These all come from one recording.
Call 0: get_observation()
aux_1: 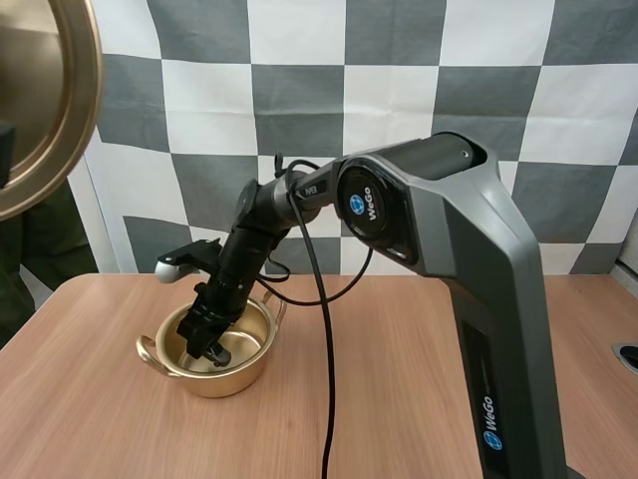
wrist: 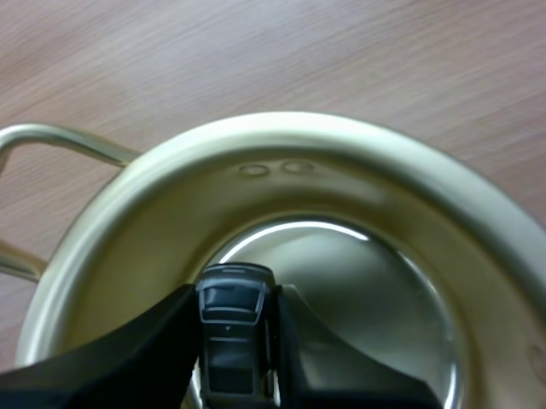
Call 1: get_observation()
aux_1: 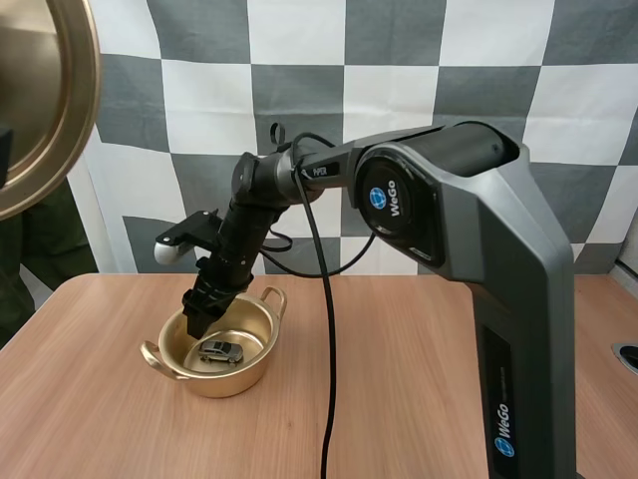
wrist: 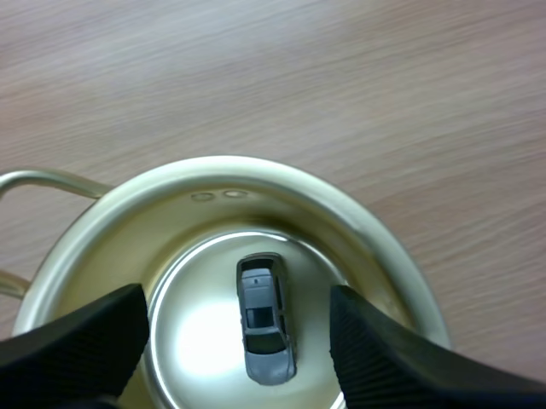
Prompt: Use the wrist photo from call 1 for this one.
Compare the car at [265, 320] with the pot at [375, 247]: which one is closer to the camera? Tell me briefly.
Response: Pretty sure it's the pot.

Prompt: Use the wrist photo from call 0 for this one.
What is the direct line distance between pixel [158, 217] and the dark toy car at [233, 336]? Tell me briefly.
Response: Close to 4.7 centimeters.

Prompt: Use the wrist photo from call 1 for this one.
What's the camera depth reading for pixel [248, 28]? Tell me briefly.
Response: It's 21.6 centimeters away.

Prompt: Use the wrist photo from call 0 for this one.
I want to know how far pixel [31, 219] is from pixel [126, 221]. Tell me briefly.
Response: Approximately 15.6 centimeters.

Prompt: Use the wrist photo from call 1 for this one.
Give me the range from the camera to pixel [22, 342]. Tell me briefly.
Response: Its depth is about 6.9 centimeters.

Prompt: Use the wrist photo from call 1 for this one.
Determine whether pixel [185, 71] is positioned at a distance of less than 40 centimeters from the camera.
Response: Yes.

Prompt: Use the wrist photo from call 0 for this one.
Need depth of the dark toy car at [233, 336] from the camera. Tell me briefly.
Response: 10.1 centimeters, roughly.

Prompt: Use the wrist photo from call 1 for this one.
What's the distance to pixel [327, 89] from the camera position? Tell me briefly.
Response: It's 20.2 centimeters away.

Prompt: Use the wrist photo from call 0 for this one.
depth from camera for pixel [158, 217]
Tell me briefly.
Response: Around 11.4 centimeters.

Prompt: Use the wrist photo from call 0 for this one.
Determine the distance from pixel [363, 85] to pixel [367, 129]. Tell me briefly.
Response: approx 8.6 centimeters

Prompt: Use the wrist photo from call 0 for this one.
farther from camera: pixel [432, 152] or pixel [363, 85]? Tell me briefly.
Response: The more distant is pixel [363, 85].

